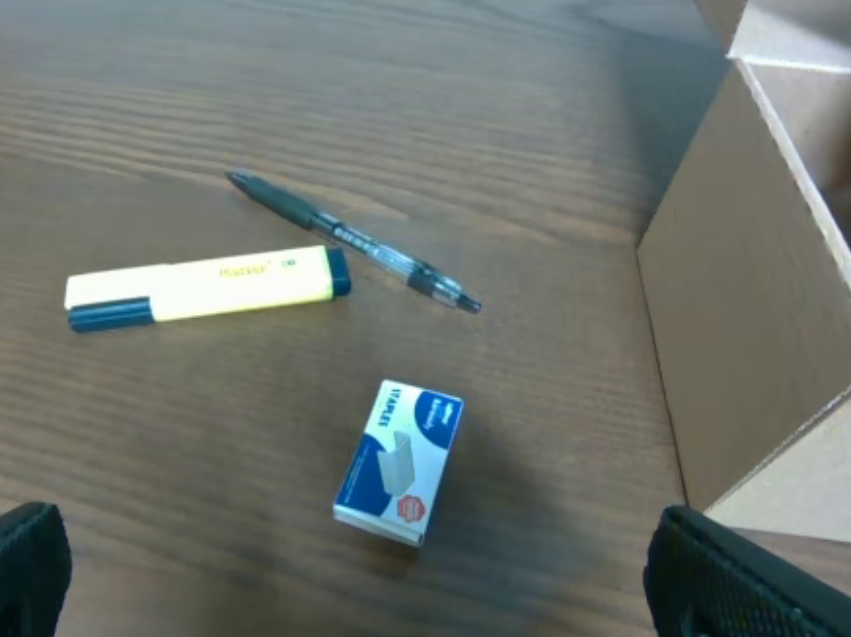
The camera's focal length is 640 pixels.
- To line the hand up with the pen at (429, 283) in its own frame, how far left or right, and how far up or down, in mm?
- 34 millimeters to the right, 37 millimeters down
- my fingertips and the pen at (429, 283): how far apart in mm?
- approx 191 millimeters
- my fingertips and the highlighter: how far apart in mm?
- approx 181 millimeters
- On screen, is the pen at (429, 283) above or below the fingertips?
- above
